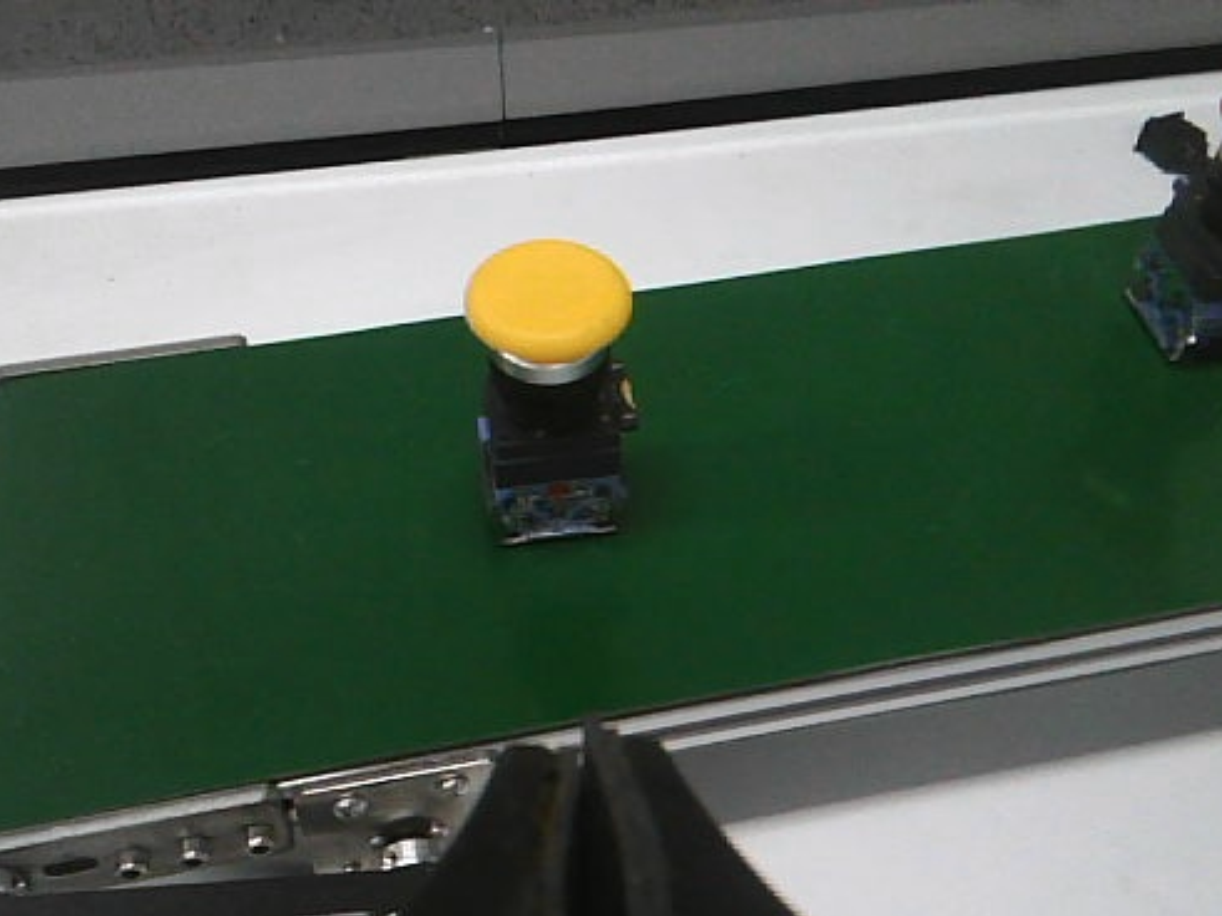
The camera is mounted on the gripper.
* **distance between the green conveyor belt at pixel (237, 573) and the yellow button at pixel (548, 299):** 5 inches
